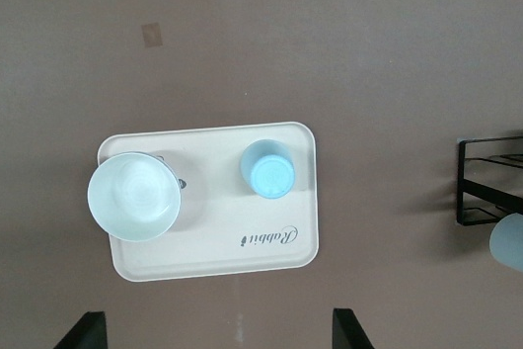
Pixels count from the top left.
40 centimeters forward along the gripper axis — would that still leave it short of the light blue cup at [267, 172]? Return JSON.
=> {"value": false}
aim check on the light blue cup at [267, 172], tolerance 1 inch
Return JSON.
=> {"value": false}
